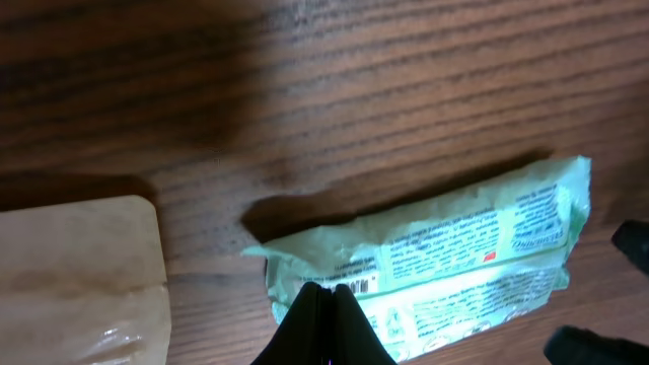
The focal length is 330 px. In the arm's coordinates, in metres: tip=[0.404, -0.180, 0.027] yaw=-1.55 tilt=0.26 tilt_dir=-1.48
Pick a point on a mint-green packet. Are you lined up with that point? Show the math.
Mint-green packet: at (449, 262)
Where the gripper would land: (311, 266)
Error right in the image ~ 0.049 m
Error up in the image ~ -0.003 m
Image right, in the arm's axes = (cos(yaw), sin(yaw)) = (cos(-1.55), sin(-1.55)) = (0.021, -1.000)
Image up, in the arm's axes = (-sin(yaw), cos(yaw)) = (1.000, 0.021)
Move = error right * image right + error up * image up = 0.049 * (0.021, -1.000) + (-0.003) * (1.000, 0.021) = (-0.002, -0.049) m
Goal = tip + move = (0.404, -0.180) + (-0.002, -0.049) = (0.402, -0.229) m
Distance to move = sqrt((-0.002)**2 + (-0.049)**2) = 0.049 m
Lined up (within 0.02 m)? 0.049 >= 0.02, so no
